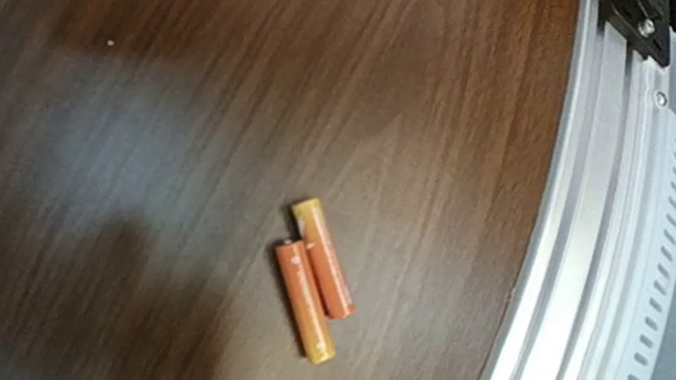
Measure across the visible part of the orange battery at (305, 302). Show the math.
True size ≈ 4.4 cm
Endpoints: (287, 241), (323, 360)
Apparent size = sqrt((323 - 287)^2 + (360 - 241)^2) = 124 px
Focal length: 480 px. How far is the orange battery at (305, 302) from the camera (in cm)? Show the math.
Distance = focal length * true size / apparent size = 480 * 4.4 / 124 = 17.0 cm
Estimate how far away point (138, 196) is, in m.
0.158
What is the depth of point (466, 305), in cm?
18.5
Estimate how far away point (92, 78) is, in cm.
15.9
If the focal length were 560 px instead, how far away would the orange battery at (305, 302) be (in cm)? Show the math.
Distance = focal length * true size / apparent size = 560 * 4.4 / 124 = 19.9 cm
